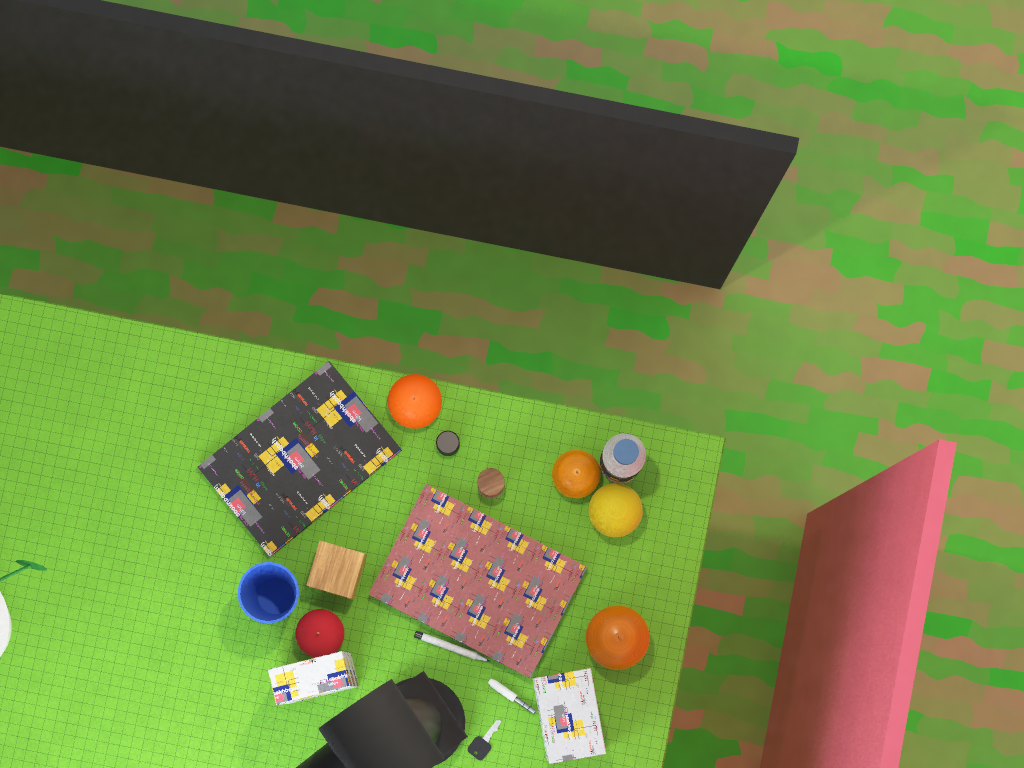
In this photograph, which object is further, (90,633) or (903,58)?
(903,58)

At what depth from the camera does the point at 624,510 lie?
3107 millimetres

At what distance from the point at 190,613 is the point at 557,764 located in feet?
1.604

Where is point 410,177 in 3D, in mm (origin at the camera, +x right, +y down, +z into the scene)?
(-148, -301, 3729)

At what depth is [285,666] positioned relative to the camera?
2959 millimetres

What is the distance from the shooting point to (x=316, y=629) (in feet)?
10.165

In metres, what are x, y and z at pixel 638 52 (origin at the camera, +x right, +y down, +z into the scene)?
(0.207, -0.544, 4.191)

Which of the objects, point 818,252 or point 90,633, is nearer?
point 90,633

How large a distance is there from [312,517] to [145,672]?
0.917 feet

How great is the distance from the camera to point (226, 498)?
315.9 centimetres

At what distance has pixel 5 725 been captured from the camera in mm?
3137

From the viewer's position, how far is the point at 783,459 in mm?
4114

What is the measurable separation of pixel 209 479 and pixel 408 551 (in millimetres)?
262

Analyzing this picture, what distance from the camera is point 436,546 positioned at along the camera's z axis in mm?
3146

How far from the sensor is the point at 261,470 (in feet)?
10.377

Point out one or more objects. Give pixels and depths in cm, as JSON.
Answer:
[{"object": "plug", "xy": [510, 695], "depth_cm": 313.5}, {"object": "cylinder", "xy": [448, 443], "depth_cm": 315.1}]

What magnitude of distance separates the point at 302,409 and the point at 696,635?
112.6 cm

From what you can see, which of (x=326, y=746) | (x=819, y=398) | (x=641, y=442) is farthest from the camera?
(x=819, y=398)
